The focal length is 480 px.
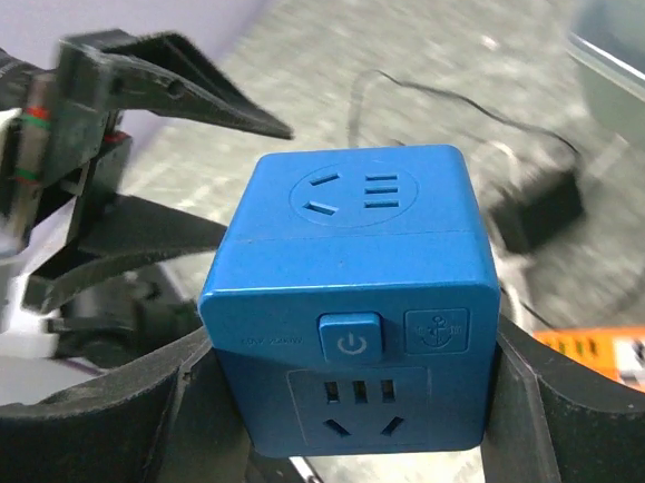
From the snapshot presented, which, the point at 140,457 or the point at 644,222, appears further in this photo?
the point at 644,222

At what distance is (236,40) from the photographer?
705 mm

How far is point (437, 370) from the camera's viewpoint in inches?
4.05

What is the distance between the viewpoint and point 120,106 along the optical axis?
0.205 metres

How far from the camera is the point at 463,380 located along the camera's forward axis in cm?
10.4

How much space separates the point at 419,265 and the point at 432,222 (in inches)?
0.58

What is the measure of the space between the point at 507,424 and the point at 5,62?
250mm

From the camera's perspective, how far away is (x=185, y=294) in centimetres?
59.8

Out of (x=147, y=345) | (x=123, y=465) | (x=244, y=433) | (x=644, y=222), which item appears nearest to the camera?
(x=123, y=465)

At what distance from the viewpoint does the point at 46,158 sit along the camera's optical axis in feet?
0.674

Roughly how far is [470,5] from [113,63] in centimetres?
46.2

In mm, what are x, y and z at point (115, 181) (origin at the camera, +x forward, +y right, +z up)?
(285, -113, 33)

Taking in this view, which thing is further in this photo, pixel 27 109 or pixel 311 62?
pixel 311 62

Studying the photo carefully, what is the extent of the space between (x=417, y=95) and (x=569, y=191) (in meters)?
0.218

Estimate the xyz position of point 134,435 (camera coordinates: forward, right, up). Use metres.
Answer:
(0.073, -0.027, -0.028)

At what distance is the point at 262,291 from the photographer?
9.6 cm

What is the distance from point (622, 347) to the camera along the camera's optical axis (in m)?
0.326

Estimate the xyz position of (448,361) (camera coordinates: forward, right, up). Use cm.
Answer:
(10.1, 2.7, -2.6)

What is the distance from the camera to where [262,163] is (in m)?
0.137

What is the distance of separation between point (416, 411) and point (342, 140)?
1.540 ft

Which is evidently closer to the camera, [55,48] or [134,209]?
[134,209]

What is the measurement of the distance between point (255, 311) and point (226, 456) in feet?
0.125

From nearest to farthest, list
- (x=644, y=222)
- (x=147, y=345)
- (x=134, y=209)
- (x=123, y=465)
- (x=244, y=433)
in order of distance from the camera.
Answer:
(x=123, y=465) < (x=244, y=433) < (x=134, y=209) < (x=644, y=222) < (x=147, y=345)
